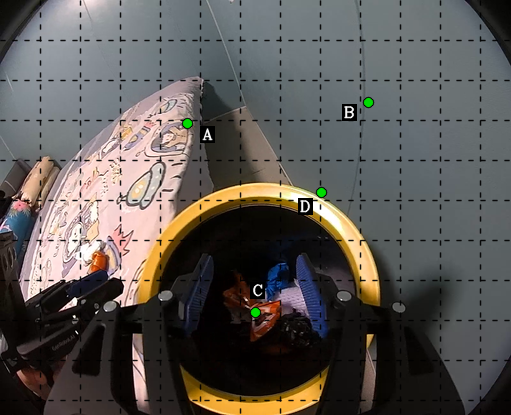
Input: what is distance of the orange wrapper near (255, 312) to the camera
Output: 12.9 inches
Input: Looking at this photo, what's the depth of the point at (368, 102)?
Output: 7.6 inches
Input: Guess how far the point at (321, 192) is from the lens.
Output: 21.5 inches
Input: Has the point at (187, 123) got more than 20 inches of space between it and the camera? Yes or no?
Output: Yes
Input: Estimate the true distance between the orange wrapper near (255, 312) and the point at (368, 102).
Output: 15.1 inches
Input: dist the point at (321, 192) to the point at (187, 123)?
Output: 22.4 inches
